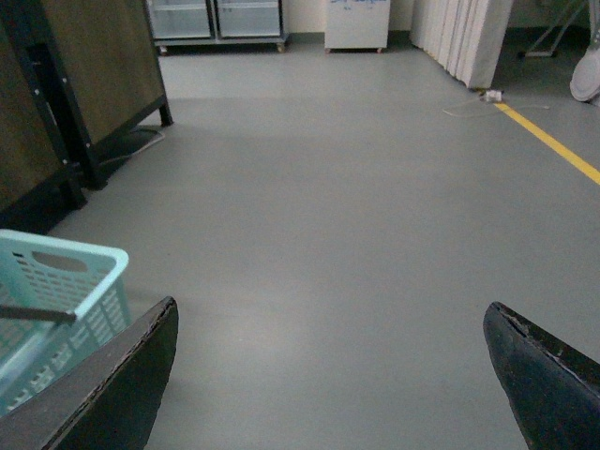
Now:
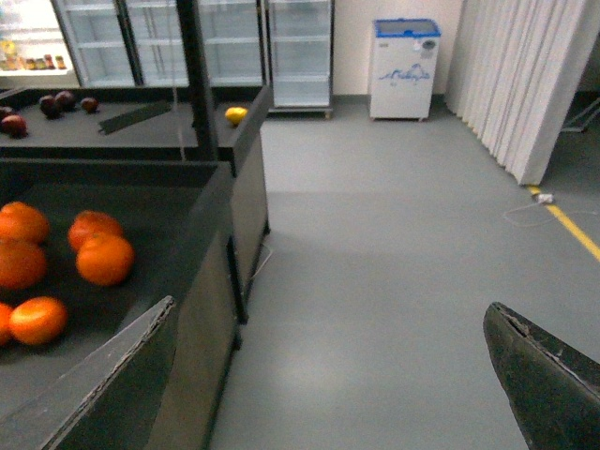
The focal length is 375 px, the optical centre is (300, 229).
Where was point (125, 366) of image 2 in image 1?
on the gripper
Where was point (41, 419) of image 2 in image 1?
on the gripper
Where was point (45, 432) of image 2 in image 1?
on the gripper
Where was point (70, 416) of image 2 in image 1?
on the gripper
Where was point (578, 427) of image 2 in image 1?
on the gripper
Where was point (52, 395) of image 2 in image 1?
on the gripper
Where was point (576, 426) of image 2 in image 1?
on the gripper
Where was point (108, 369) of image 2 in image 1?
on the gripper
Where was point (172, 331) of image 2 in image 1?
on the gripper
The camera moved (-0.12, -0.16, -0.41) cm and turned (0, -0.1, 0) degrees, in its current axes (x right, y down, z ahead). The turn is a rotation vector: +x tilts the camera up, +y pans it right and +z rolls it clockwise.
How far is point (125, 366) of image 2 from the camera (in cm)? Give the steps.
In image 1: it moves with the camera, so can't triangulate
Depth ≈ 7.4 cm
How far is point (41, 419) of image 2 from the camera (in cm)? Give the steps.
In image 1: it moves with the camera, so can't triangulate
Depth ≈ 6.0 cm
